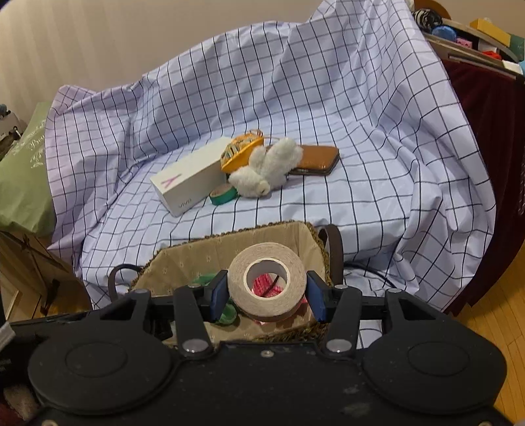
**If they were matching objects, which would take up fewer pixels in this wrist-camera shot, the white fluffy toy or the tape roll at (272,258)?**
The white fluffy toy

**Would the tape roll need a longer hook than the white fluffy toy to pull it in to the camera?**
No

